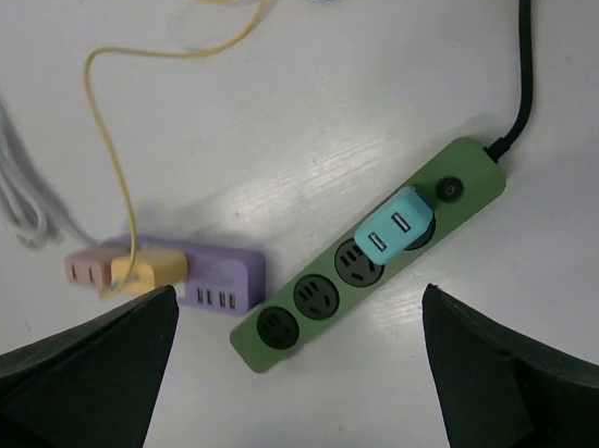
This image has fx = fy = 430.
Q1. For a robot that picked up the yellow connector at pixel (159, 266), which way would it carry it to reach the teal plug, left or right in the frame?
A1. right

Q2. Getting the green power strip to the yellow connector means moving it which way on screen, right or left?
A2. left

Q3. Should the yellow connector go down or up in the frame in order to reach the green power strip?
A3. up

